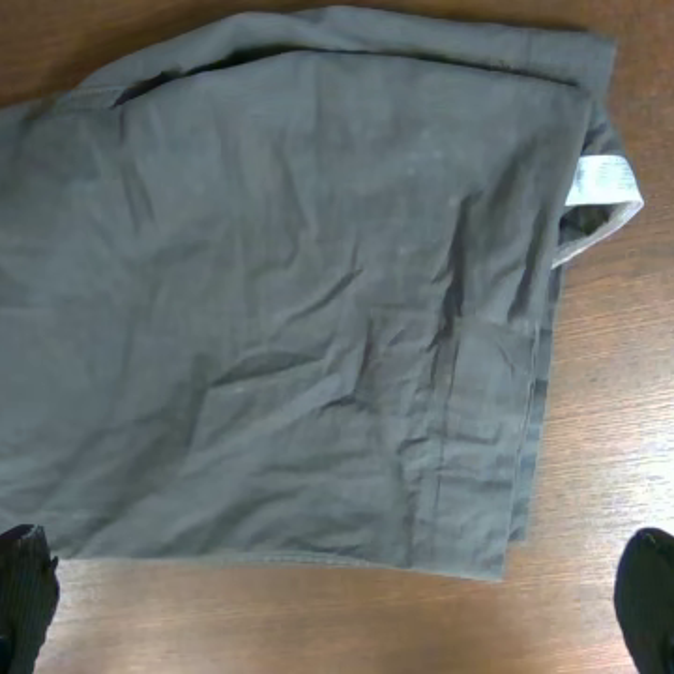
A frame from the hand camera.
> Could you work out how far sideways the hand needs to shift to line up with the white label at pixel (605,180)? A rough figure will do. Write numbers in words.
Right: five inches
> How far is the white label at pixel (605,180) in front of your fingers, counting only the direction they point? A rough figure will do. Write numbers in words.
Ten inches
